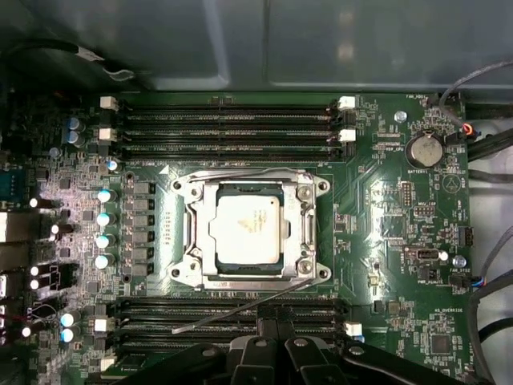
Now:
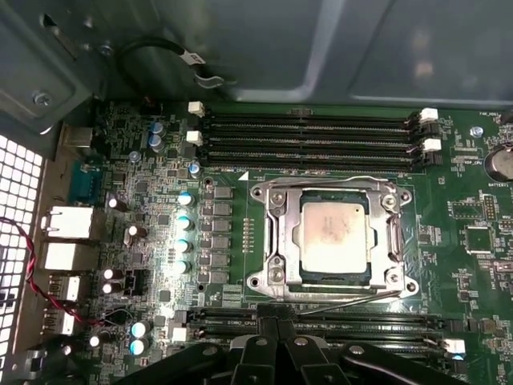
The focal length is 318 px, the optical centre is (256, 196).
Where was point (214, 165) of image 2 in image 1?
[135, 160]
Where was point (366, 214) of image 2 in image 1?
[281, 206]
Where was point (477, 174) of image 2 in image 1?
[398, 161]
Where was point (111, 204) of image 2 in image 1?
[32, 204]
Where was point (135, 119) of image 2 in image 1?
[54, 113]
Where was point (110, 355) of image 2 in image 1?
[46, 341]
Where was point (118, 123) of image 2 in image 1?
[36, 117]
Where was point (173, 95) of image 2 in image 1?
[91, 87]
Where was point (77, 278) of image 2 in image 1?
[4, 277]
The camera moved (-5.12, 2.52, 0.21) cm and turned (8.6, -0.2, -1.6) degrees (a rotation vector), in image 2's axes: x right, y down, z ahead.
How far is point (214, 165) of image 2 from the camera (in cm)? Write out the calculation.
Same point in image 1: (135, 160)
Lens distortion: small
With the camera's turn undone = (135, 160) rotated by (-8.6, 0.2, 1.6) degrees = (137, 205)
Shift in x = 137 - 214 = -77 px
Pixels from centre = 137 - 256 = -119 px
Depth = (focal length · move right - pixels from centre · move ahead) / shift = (318 · (-5.12) - (-119) · 0.21) / (-77) = (-1628.16 - (-24.99)) / (-77) = -1603.17 / (-77) = 20.8 cm
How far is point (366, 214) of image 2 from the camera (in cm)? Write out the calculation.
Same point in image 1: (281, 206)
Lens distortion: small
With the camera's turn undone = (281, 206) rotated by (-8.6, 0.2, 1.6) degrees = (282, 255)
Shift in x = 282 - 366 = -84 px
Pixels from centre = 282 - 256 = 26 px
Depth = (focal length · move right - pixels from centre · move ahead) / shift = (318 · (-5.12) - 26 · 0.21) / (-84) = (-1628.16 - 5.46) / (-84) = -1633.62 / (-84) = 19.4 cm
